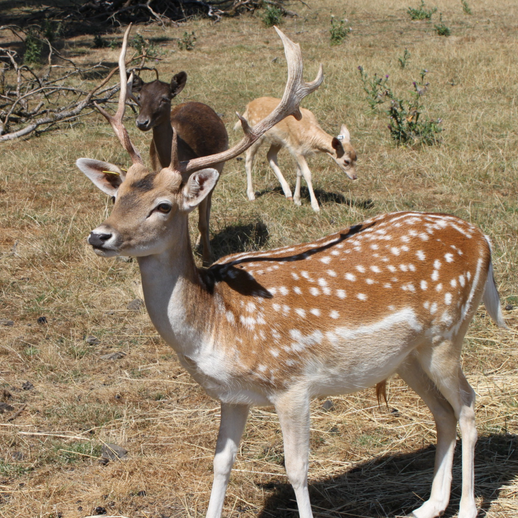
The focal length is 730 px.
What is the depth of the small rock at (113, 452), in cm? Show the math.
Edge pixels: (101, 452), (127, 452)
True span ≈ 14.3 cm
Span in the image = 127 - 101 = 26 px
Depth = focal length × true span / span in the image = 730 × 14.3 / 26 = 401.5 cm
